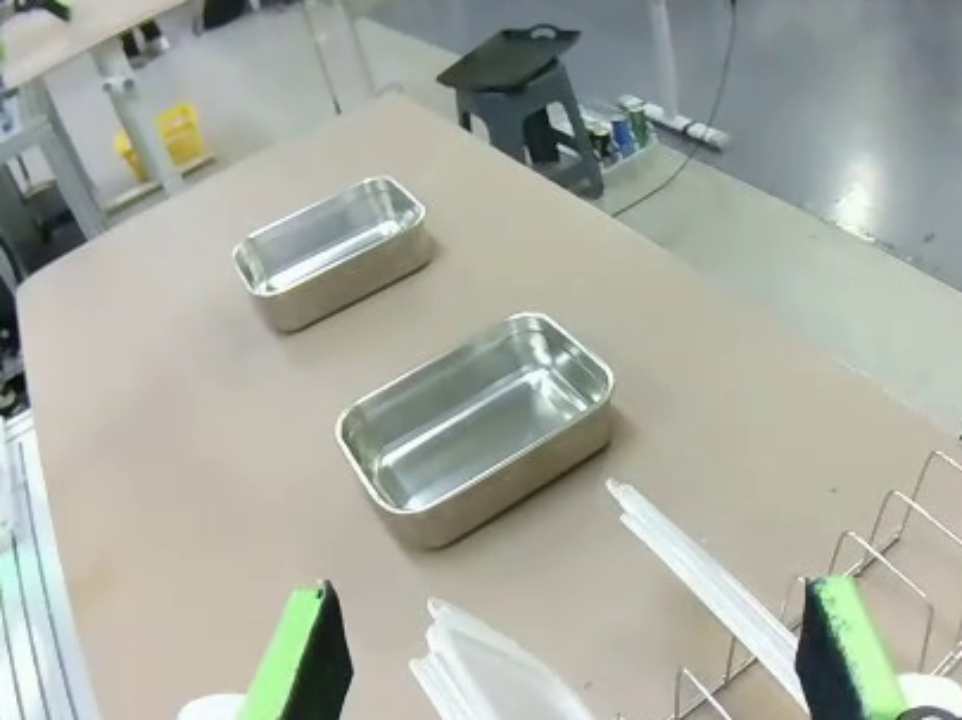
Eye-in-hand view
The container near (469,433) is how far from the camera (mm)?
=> Approx. 658 mm
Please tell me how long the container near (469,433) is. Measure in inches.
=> Approx. 7.5 in
